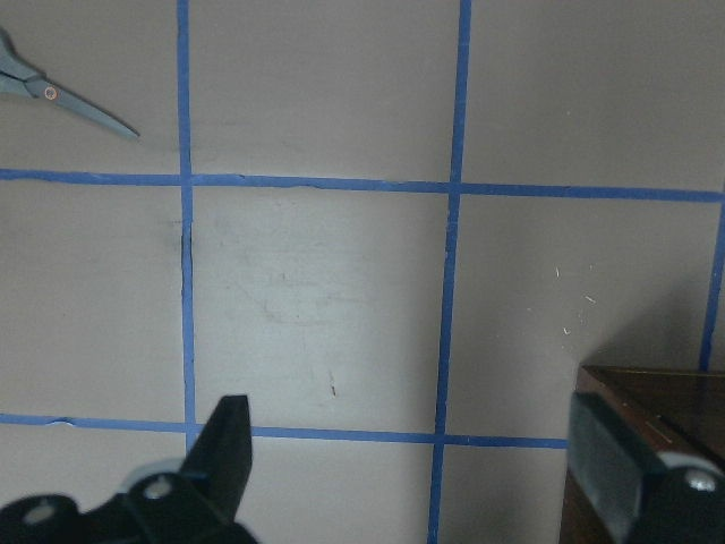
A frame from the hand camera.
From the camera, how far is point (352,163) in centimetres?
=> Approximately 46.8 cm.
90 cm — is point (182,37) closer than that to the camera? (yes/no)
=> Yes.
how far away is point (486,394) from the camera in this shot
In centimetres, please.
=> Approximately 49.7 cm.
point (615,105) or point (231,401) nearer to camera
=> Point (231,401).
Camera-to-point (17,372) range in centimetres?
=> Approximately 50.7 cm.
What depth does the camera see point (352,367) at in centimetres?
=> Approximately 49.7 cm.
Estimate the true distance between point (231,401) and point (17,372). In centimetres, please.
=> Approximately 48.7 cm.
